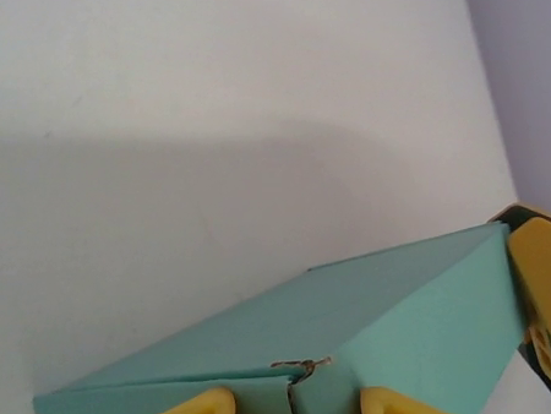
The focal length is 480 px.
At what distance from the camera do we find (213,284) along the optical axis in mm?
191

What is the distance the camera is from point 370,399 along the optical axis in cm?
8.2

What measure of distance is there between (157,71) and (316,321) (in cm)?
13.0

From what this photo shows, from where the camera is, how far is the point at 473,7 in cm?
60.3

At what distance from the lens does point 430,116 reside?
0.403 m

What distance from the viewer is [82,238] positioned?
6.18 inches

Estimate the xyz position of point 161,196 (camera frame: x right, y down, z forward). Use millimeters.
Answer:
(-43, -4, 183)

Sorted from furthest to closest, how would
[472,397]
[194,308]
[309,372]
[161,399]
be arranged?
[194,308] → [472,397] → [161,399] → [309,372]

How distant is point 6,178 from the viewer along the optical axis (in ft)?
0.475

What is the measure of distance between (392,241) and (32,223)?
0.717 ft

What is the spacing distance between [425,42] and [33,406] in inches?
16.44

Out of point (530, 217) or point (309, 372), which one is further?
point (530, 217)

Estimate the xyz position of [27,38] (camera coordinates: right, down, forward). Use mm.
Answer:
(-80, -54, 160)

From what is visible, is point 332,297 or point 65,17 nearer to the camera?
point 332,297

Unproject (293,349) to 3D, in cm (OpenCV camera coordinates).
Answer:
(0.3, 2.8, 9.2)

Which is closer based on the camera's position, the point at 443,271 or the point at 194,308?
the point at 443,271

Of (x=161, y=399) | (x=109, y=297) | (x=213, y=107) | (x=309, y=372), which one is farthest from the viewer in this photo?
(x=213, y=107)

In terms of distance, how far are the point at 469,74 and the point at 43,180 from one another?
0.479m

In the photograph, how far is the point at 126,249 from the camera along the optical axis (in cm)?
16.7

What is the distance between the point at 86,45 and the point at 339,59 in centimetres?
17.7

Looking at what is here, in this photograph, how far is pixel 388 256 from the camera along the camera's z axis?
183 mm

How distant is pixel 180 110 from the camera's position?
0.660 feet

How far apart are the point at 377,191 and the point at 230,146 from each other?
125 millimetres
